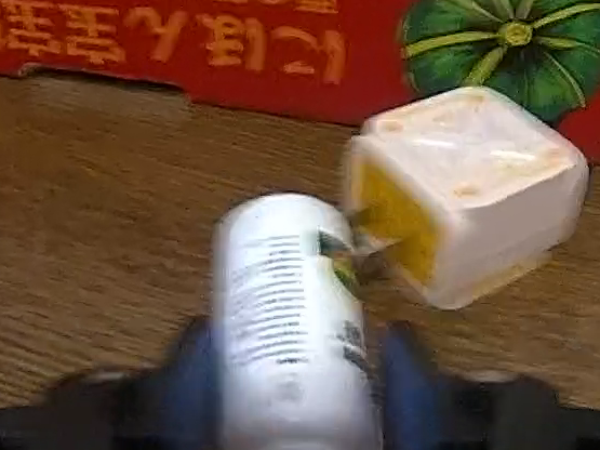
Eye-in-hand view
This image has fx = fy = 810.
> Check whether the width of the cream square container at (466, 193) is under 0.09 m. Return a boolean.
true
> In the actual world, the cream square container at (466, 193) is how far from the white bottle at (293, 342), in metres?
Around 0.061 m, point to point.
